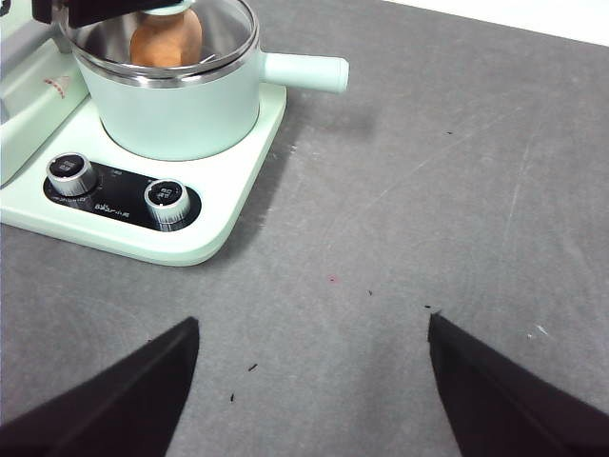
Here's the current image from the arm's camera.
Which lies at a shorter distance from the camera: the surface at [284, 101] or the surface at [134, 21]? Answer in a sentence.
Answer:
Of the surface at [284, 101] and the surface at [134, 21], the one in front from the camera's view is the surface at [134, 21].
Camera-to-surface at [156, 103] range? Answer in a sentence.
Answer:
In this image, the depth of the surface at [156, 103] is roughly 13.4 in.
Judging from the image, how far is the surface at [134, 21] from the surface at [364, 110]? Answer in a sentence.
Answer:
Taking depth into account, the surface at [134, 21] and the surface at [364, 110] are 11.0 in apart.
Out of the surface at [406, 350] and the surface at [364, 110], which is closer in? Answer in a sentence.
Answer:
In this photo, of the surface at [406, 350] and the surface at [364, 110], the one closer to the camera is the surface at [406, 350].
Checking: how far is the surface at [333, 276] from the surface at [284, 101]? Answer in a sentence.
Answer:
The 3D distance between the surface at [333, 276] and the surface at [284, 101] comes to 7.7 in.
Tell me how far into the scene the surface at [265, 127] sits, measured from the camera. Answer in a sentence.
Answer:
The picture puts the surface at [265, 127] at a depth of 17.0 in.
Is the surface at [333, 276] in excess of 29 in from the lens?
Answer:
no
